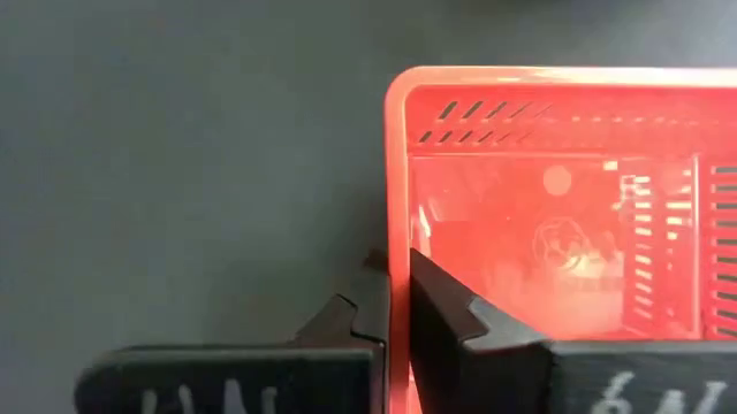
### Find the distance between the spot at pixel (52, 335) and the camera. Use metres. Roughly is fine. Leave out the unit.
0.16

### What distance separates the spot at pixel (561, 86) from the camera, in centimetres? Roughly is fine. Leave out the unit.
9

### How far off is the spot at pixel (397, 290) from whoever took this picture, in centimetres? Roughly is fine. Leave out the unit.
8

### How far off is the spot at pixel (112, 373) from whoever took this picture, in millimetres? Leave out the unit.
34

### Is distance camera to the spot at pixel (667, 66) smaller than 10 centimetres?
No

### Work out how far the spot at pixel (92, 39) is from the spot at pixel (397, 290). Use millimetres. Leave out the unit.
182

